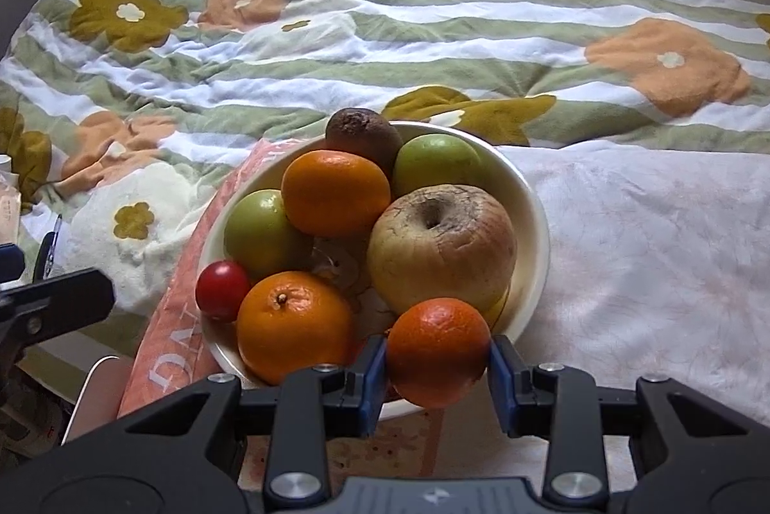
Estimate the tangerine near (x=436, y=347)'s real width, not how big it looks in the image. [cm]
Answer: 2.9 cm
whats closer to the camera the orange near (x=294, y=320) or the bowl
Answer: the orange
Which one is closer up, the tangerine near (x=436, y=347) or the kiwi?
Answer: the tangerine
